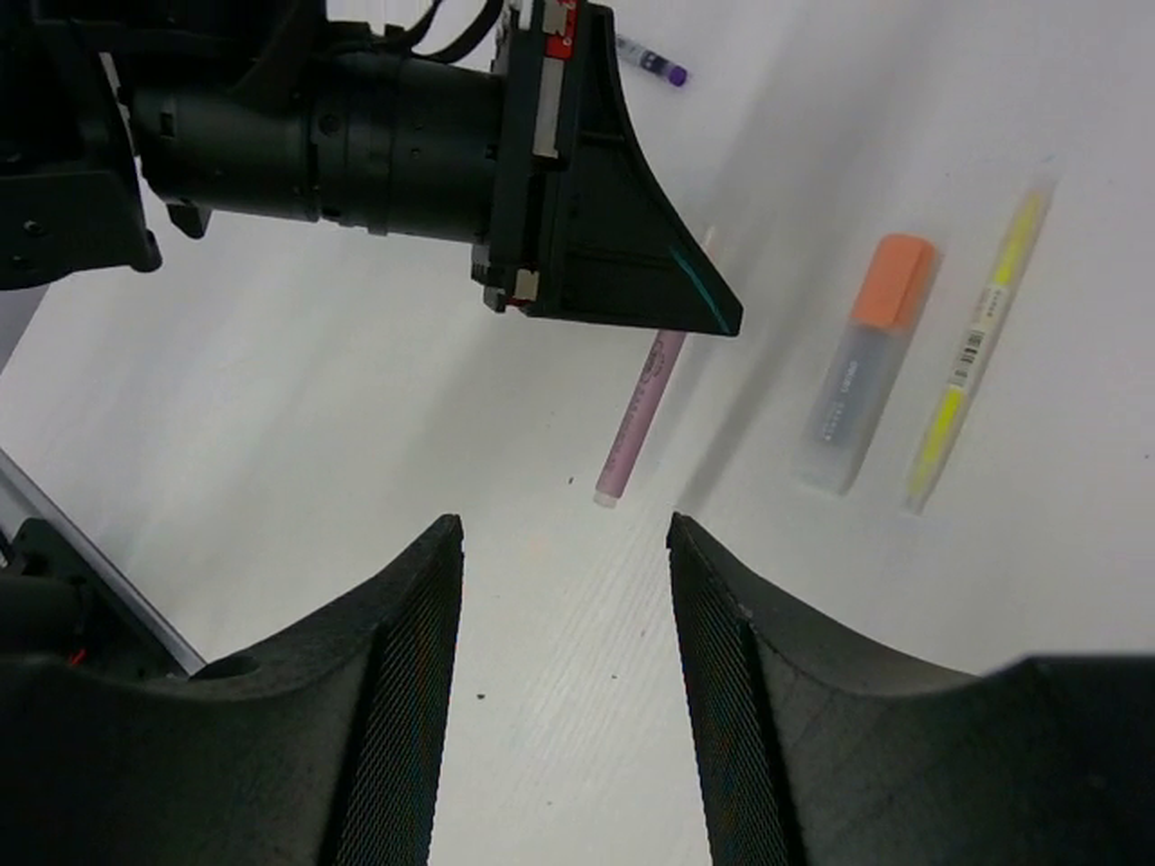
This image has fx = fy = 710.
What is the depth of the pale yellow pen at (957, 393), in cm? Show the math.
True size ≈ 14.9 cm
Opposite edges: (911, 507), (1042, 187)
Size in the image = √((1042 - 911)² + (507 - 187)²) = 346 px
Depth = focal length · true size / size in the image = 710 · 14.9 / 346 = 30.6 cm
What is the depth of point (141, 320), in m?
0.545
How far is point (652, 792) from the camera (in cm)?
30.5
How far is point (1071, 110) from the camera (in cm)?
30.1
